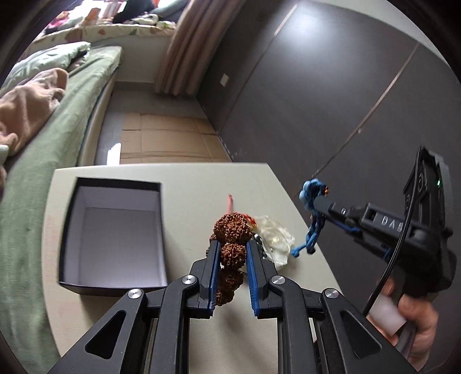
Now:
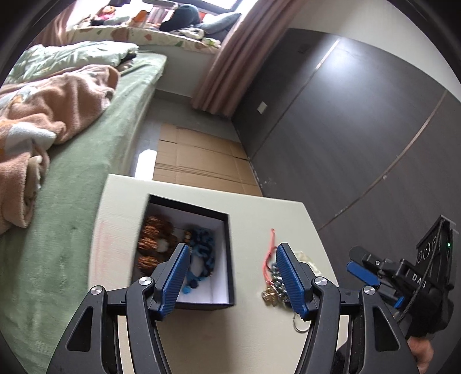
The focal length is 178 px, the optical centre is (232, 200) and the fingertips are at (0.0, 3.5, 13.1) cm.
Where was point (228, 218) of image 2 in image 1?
[161, 187]
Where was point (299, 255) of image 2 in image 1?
[264, 221]
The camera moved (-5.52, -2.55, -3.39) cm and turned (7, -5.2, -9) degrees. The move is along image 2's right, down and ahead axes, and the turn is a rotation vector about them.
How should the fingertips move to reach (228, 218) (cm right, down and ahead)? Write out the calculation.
Match in image 1: (161, 187)
Lens distortion: too large to triangulate
Estimated depth ≈ 22.3 cm
Right of the camera = (x − centre x) × depth / focal length = (228 − 232) × 22.3 / 178 = -0.5 cm
Down from the camera = (y − centre y) × depth / focal length = (218 − 200) × 22.3 / 178 = 2.3 cm
From the fingertips = (right, down, depth) − fingertips = (-0.5, 2.3, 22.3) − (0.0, 3.5, 13.1) = (-0.5, -1.2, 9.2) cm
If I closed now, would that point be between the fingertips? no
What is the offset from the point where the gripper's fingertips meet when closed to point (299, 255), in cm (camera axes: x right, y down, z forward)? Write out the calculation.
Match in image 1: (264, 221)
Lens distortion: too large to triangulate
Estimated depth ≈ 31.7 cm
Right of the camera ≈ 13.1 cm
Down from the camera ≈ 10.8 cm
From the fingertips = (right, down, depth) − fingertips = (13.1, 10.8, 31.7) − (0.0, 3.5, 13.1) = (13.1, 7.3, 18.6) cm
If I closed now, would that point be between the fingertips? no
